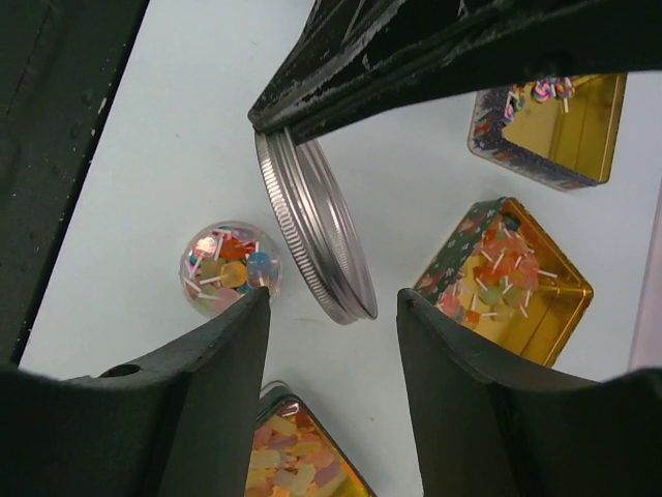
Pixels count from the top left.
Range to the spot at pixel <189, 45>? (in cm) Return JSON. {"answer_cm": 37.4}
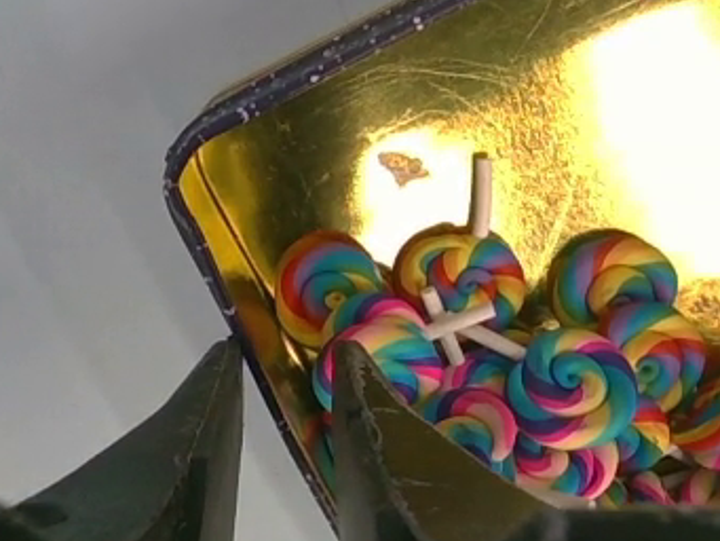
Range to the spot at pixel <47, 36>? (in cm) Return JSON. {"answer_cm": 16.7}
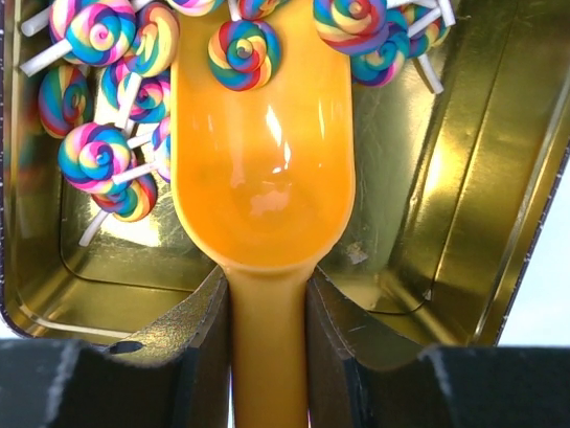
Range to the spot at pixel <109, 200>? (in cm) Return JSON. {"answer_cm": 15.8}
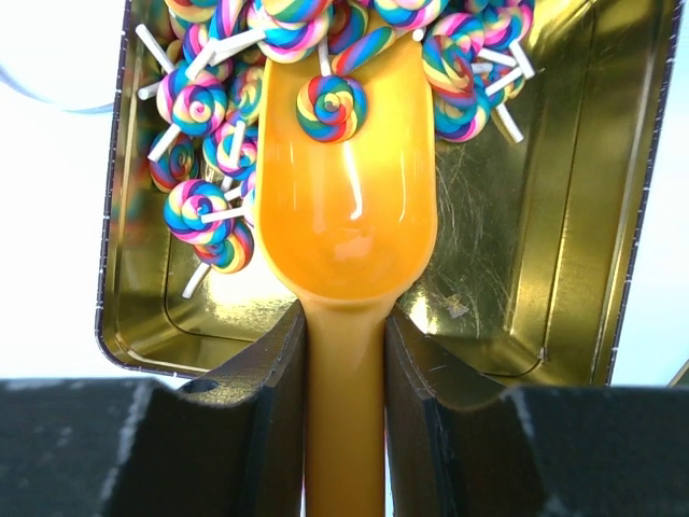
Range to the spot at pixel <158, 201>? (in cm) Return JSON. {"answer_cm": 17.2}
